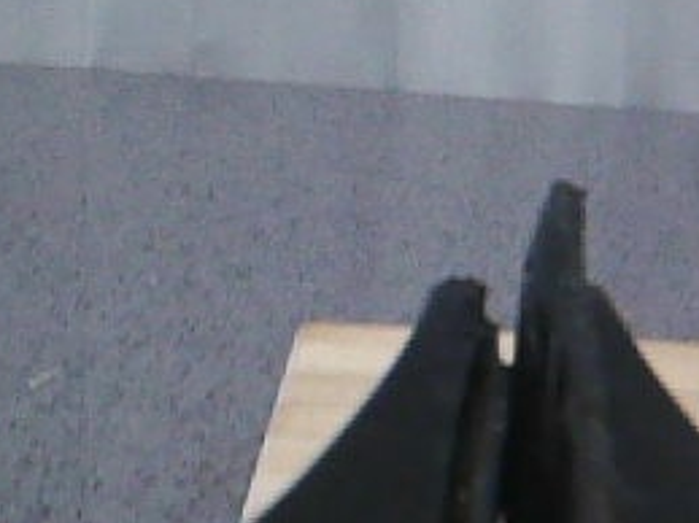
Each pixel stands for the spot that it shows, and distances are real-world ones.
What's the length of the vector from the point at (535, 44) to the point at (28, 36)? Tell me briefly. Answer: Just about 300 millimetres.
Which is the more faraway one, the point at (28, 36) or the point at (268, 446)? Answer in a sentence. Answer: That's the point at (28, 36).
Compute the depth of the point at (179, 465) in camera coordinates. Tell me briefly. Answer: Close to 393 millimetres.
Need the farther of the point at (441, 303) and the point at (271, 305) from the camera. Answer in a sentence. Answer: It's the point at (271, 305).
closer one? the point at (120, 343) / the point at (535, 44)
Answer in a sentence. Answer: It looks like the point at (120, 343) is nearer.
